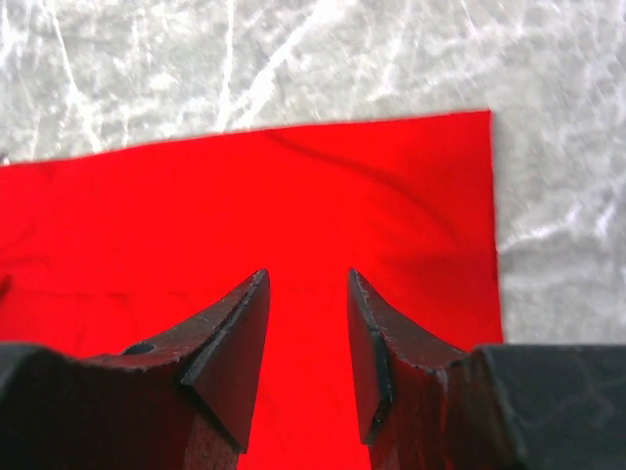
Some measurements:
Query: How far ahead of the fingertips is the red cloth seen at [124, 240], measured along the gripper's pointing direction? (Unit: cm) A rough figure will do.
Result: 9 cm
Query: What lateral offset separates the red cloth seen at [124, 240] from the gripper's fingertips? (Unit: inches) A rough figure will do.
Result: left: 6 in
